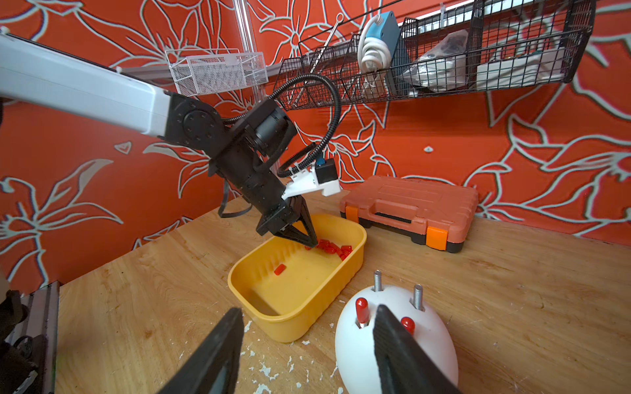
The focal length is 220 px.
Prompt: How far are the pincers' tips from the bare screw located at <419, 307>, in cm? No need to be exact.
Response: The Euclidean distance from the gripper fingertips to the bare screw located at <419, 307> is 17 centimeters.

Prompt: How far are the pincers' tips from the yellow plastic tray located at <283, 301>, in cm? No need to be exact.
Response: The Euclidean distance from the gripper fingertips to the yellow plastic tray located at <283, 301> is 33 centimeters.

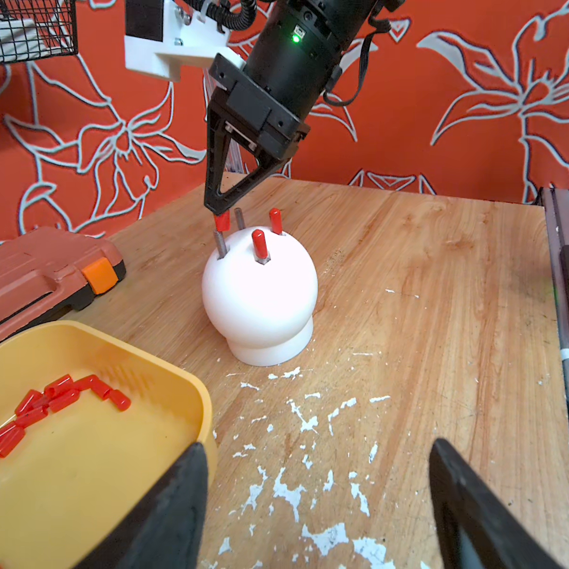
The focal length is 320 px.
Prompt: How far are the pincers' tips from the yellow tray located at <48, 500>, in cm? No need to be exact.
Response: The Euclidean distance from the gripper fingertips to the yellow tray located at <48, 500> is 28 centimeters.

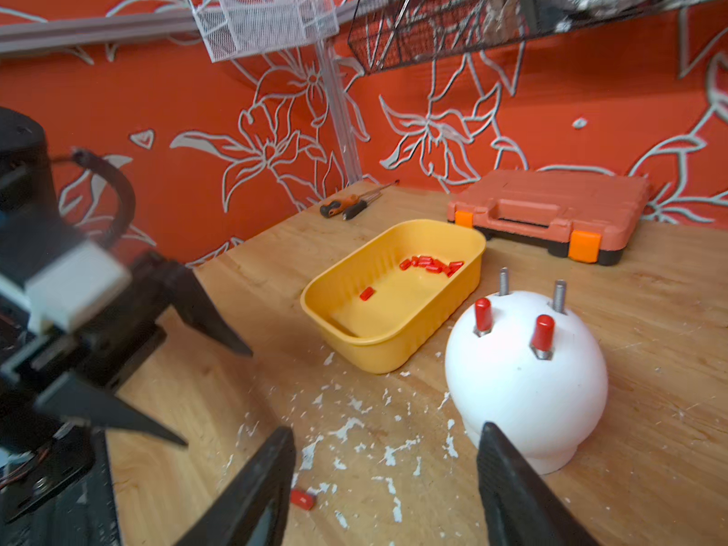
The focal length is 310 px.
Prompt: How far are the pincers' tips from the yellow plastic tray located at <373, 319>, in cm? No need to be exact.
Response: The Euclidean distance from the gripper fingertips to the yellow plastic tray located at <373, 319> is 33 centimeters.

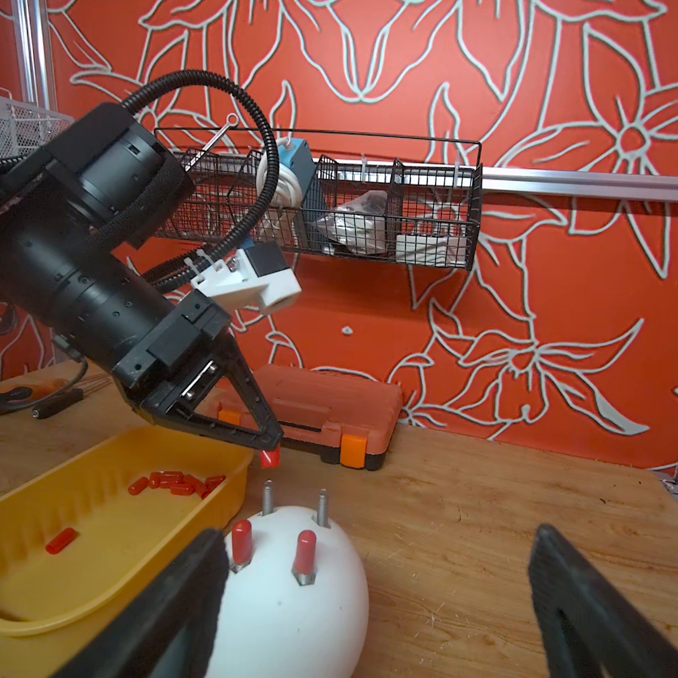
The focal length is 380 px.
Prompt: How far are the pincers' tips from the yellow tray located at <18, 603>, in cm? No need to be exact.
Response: The Euclidean distance from the gripper fingertips to the yellow tray located at <18, 603> is 40 centimeters.

